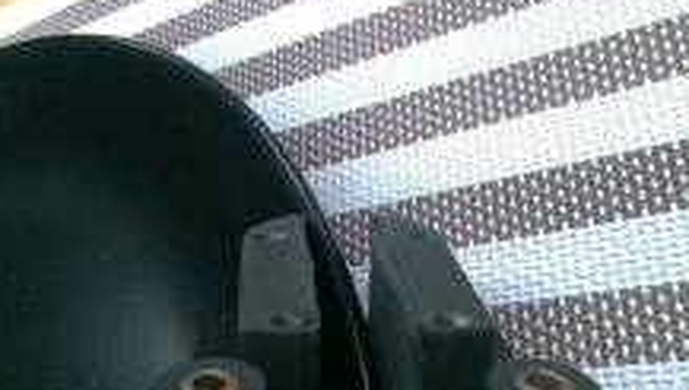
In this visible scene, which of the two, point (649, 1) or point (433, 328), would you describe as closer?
point (433, 328)

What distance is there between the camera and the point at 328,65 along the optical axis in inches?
6.02

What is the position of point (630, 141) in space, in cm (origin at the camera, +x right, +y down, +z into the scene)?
(4.6, -0.9, 11.7)

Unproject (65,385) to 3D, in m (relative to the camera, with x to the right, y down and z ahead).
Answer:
(-0.060, 0.041, 0.140)

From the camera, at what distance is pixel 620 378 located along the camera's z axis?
104mm

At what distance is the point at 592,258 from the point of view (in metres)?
0.11

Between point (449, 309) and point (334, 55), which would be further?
point (334, 55)

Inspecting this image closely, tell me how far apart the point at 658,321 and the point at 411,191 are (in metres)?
0.05

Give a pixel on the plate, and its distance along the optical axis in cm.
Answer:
(23, 283), 16.0 cm

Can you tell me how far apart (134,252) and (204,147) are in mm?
29

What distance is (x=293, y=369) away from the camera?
0.244ft

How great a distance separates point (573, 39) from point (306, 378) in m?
0.09

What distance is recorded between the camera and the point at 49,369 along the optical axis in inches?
5.73

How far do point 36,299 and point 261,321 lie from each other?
0.10 meters

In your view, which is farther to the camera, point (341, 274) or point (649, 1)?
point (649, 1)

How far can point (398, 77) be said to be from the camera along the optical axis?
0.14 meters

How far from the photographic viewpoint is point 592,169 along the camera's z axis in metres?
0.12

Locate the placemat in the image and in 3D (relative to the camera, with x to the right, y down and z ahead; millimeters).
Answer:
(639, 93), at (48, -17, 119)

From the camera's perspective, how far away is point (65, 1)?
21.3cm
